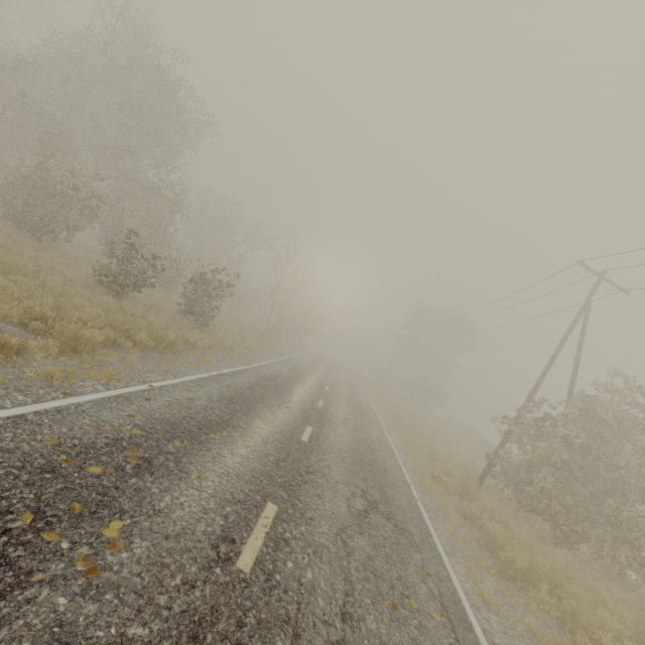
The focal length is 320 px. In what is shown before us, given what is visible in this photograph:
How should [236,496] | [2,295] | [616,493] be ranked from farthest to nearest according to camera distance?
[616,493] > [2,295] > [236,496]

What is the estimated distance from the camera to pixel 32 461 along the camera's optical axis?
3.62 metres

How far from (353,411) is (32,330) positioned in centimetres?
1303

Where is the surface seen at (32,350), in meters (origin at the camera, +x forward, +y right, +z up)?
(6.34, -5.69, -0.54)

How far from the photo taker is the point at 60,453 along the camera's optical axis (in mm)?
3941

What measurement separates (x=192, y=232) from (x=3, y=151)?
17522mm

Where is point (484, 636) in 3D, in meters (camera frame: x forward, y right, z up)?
(4.87, 2.44, -4.74)

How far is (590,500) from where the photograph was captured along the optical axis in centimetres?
1212

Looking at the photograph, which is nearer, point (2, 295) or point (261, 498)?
point (261, 498)

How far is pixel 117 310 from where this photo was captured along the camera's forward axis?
452 inches

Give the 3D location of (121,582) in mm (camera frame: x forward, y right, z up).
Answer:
(2811, -1752, -2262)

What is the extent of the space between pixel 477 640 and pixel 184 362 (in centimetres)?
953

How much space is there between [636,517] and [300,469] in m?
12.3

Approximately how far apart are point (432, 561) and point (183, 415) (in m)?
5.60

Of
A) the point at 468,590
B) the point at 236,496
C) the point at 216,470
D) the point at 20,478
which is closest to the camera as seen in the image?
the point at 20,478

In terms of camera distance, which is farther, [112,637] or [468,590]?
[468,590]

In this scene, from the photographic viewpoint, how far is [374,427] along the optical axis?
1555 centimetres

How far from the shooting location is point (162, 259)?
570 inches

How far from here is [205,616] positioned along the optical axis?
2887 millimetres

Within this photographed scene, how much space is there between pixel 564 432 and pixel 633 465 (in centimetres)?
212

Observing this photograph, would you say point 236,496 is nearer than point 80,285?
Yes

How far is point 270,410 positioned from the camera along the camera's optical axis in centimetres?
959

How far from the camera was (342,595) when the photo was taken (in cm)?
400
